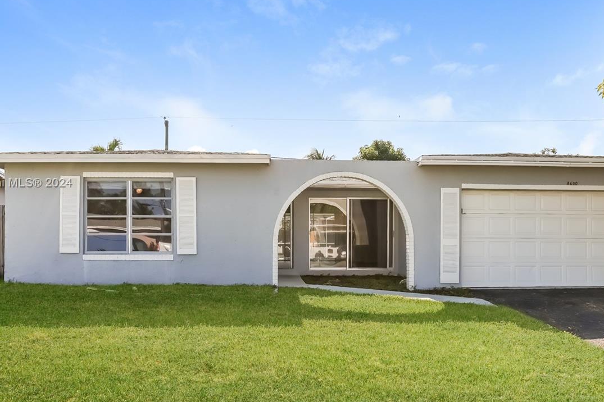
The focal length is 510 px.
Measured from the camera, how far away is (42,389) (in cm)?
455

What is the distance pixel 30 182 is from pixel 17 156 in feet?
1.93

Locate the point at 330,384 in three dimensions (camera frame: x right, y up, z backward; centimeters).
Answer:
(26, -165, -462)

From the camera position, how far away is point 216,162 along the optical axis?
33.6 ft

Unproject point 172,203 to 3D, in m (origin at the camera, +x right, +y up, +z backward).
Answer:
(-2.59, -0.04, -10.51)

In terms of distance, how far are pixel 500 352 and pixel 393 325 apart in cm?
167

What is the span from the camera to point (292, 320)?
7.29 m

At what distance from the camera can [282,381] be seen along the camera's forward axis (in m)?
4.71

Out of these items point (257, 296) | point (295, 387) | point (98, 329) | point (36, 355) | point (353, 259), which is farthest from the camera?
point (353, 259)

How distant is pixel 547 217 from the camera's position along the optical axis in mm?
10806

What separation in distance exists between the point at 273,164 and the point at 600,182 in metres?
7.11

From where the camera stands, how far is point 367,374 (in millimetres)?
4878

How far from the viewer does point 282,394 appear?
14.4ft

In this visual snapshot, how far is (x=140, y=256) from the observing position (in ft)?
34.4

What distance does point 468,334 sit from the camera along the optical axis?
21.3ft

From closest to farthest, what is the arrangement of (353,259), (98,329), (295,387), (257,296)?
(295,387)
(98,329)
(257,296)
(353,259)

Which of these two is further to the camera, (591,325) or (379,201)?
(379,201)

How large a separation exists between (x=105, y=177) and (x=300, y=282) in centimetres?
463

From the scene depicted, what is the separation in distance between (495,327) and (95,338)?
5.11 meters

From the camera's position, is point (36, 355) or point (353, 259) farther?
point (353, 259)

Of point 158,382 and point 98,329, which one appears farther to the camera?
point 98,329

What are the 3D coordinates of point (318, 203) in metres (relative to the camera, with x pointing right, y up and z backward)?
(0.48, -0.06, -14.09)

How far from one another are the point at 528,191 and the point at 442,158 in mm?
2265
